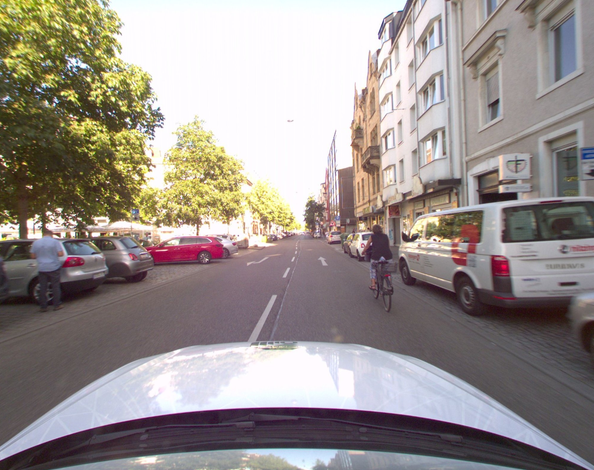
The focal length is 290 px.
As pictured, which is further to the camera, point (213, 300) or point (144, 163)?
point (144, 163)

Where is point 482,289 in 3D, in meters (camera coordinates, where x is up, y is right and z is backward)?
(-0.87, 2.98, -5.04)

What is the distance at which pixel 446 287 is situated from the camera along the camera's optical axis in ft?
20.6

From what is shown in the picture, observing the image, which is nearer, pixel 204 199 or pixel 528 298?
pixel 528 298

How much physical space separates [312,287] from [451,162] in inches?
410

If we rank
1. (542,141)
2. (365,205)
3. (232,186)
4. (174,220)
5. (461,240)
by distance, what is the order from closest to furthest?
(461,240), (542,141), (174,220), (232,186), (365,205)

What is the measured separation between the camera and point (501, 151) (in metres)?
11.2

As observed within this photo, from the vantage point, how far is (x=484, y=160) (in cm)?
1220

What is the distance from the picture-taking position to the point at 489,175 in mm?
12740

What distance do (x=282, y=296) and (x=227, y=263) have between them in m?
9.19

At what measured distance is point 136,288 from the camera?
25.8 ft

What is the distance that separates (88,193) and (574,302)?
551 inches

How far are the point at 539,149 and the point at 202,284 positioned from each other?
11.0 meters

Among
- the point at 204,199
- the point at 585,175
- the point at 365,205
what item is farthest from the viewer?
the point at 365,205

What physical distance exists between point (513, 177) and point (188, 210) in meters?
19.9

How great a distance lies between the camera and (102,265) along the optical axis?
7.04m

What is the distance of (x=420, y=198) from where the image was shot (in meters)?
18.2

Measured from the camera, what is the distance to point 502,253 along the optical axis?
4.78 m

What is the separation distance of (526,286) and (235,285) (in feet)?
21.3

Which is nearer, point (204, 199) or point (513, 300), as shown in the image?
point (513, 300)

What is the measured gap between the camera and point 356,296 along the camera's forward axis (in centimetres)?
708

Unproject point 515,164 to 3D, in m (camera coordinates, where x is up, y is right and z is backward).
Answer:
(2.18, 6.79, -9.79)

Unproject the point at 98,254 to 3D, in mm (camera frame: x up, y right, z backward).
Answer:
(-510, -5098, -6933)
